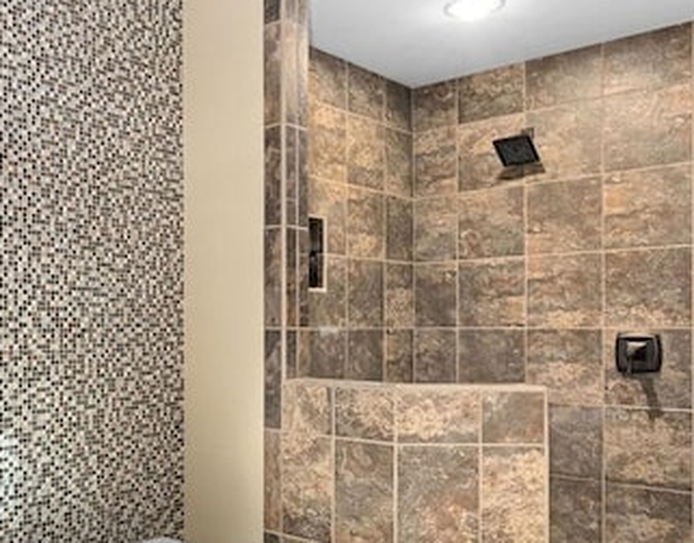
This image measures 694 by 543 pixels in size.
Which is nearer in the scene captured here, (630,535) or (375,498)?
(375,498)

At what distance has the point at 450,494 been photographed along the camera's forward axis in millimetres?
2468

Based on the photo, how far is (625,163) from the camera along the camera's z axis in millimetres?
3793

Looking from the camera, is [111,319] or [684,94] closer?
[111,319]

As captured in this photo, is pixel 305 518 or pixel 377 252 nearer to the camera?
pixel 305 518

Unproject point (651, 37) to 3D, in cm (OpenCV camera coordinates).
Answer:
(133, -101, 378)

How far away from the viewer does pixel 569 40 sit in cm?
386

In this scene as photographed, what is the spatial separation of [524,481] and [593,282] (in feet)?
5.23

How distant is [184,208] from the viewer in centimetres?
312

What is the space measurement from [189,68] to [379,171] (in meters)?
1.33

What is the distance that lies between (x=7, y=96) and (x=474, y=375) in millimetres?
2569

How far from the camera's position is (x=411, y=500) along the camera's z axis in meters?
2.48

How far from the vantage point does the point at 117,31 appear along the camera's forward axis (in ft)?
9.69

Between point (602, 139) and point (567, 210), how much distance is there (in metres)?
0.35

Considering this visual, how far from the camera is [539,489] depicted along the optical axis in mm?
2461

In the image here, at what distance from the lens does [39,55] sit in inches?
105

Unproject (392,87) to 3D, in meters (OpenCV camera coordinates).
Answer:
(0.23, -0.94, 4.37)

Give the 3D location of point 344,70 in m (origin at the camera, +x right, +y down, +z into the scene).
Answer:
(-0.02, -0.96, 4.07)

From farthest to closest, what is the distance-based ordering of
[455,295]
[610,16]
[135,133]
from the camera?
[455,295]
[610,16]
[135,133]

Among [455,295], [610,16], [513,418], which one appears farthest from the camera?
[455,295]

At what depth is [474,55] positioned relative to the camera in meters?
4.04

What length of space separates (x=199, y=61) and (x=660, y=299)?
7.16 ft

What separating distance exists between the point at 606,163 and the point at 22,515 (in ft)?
9.41
